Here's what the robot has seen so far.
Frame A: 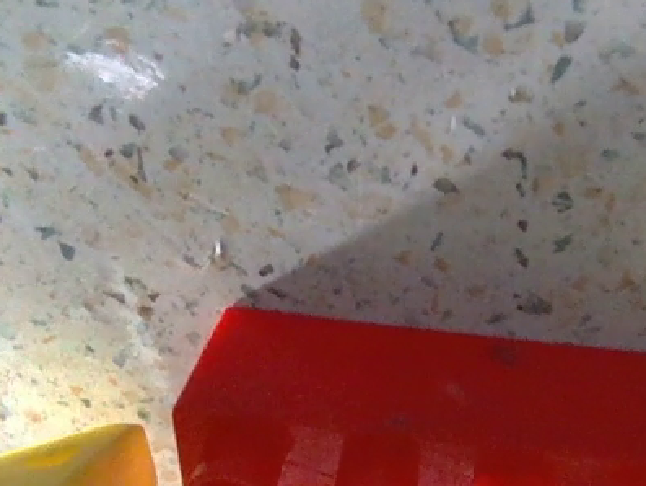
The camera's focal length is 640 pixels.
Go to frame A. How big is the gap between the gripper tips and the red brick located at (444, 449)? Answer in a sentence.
The red brick located at (444, 449) sits 0.024 meters from the gripper's fingertips.
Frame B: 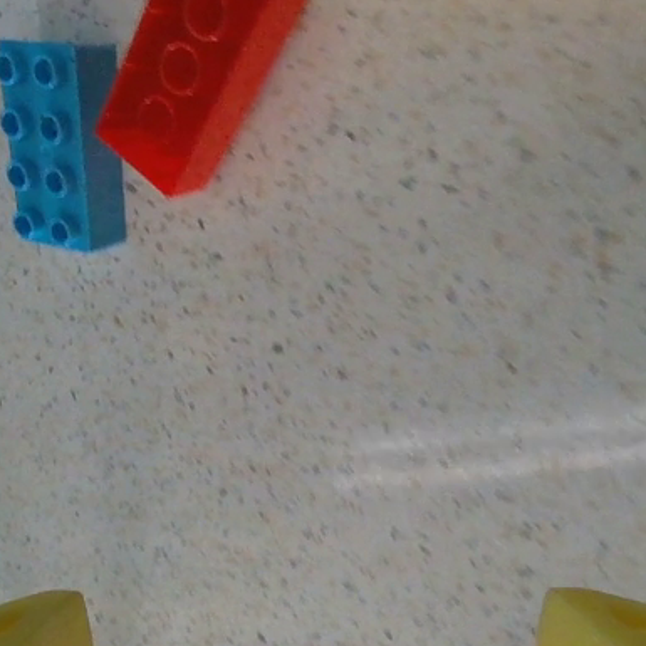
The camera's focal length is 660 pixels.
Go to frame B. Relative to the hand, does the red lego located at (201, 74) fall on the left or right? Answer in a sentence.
Horizontally, the red lego located at (201, 74) is offset from the gripper to the left.
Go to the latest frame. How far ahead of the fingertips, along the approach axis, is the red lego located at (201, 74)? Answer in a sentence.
Along where the gripper points, the separation between its tips and the red lego located at (201, 74) is 0.123 meters.
